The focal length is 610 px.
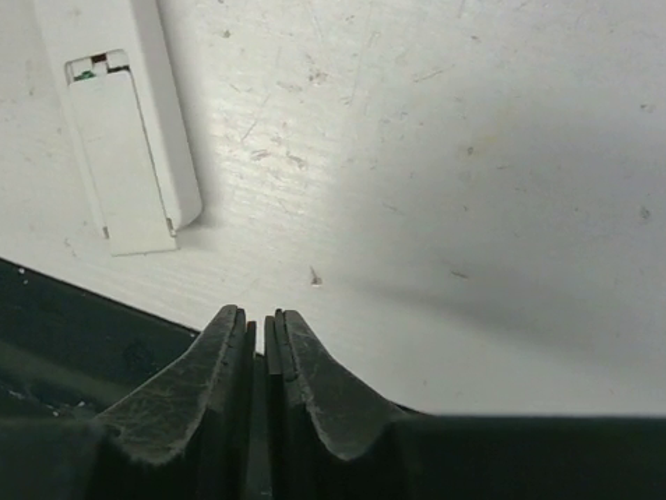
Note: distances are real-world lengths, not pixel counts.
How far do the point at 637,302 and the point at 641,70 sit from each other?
0.072 m

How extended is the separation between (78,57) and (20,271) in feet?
0.339

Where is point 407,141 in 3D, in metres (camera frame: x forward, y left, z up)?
(0.200, -0.023, 0.035)

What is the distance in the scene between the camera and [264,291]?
22.6 cm

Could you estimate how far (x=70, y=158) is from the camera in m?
0.223

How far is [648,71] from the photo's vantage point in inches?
7.21

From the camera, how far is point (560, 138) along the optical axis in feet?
0.632

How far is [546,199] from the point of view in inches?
7.83

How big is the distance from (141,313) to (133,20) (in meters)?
0.115

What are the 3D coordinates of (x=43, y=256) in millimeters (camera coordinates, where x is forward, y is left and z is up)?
(239, 119, -3)

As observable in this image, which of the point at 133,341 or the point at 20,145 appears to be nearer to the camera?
the point at 20,145

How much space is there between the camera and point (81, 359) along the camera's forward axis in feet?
0.826

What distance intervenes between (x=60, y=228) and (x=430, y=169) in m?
0.145

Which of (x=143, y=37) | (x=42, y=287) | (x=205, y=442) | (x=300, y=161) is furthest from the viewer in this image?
(x=42, y=287)

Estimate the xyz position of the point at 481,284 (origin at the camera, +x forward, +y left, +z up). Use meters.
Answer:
(0.212, -0.049, -0.012)

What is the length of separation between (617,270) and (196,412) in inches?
6.46

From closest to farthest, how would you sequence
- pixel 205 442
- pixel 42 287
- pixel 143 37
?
1. pixel 205 442
2. pixel 143 37
3. pixel 42 287

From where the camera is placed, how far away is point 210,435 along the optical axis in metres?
0.077

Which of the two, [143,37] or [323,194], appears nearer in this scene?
[143,37]

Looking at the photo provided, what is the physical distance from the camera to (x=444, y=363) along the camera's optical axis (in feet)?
0.733

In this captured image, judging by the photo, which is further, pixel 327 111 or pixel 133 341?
pixel 133 341

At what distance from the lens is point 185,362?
4.03 inches

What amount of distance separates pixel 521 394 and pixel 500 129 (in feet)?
0.308
